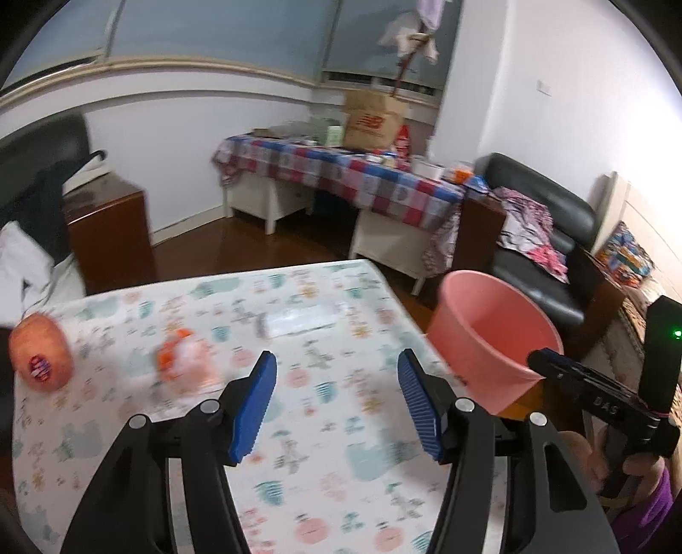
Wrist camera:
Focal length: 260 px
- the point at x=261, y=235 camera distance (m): 1.445
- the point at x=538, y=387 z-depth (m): 0.860
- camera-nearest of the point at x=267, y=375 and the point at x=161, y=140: point at x=267, y=375
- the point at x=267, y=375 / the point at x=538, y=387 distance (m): 1.253
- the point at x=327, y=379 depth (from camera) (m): 0.247
